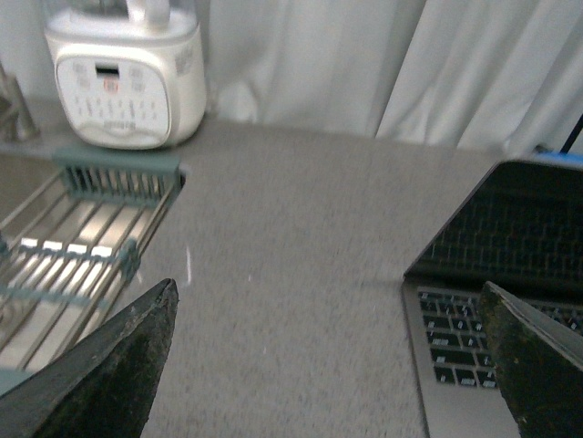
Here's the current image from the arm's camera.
Need the left-right offset of the laptop wrt the fingertips. For the laptop: 18.0cm right.
What's the forward offset of the laptop from the fingertips along the tool axis? That'd be 18.3cm.
